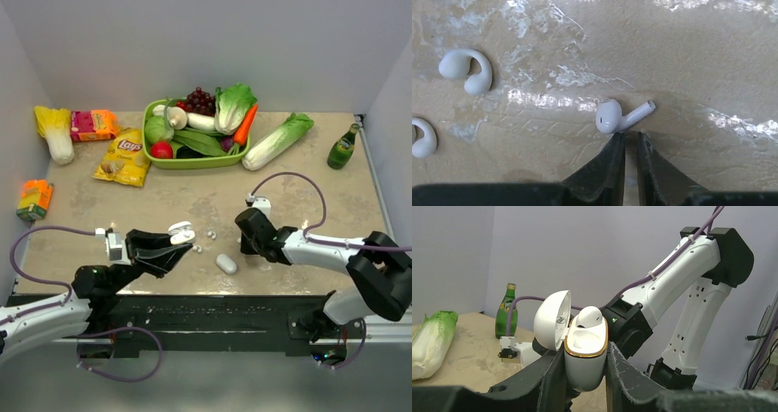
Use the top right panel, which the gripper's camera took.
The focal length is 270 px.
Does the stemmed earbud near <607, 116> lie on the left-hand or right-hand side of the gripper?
left

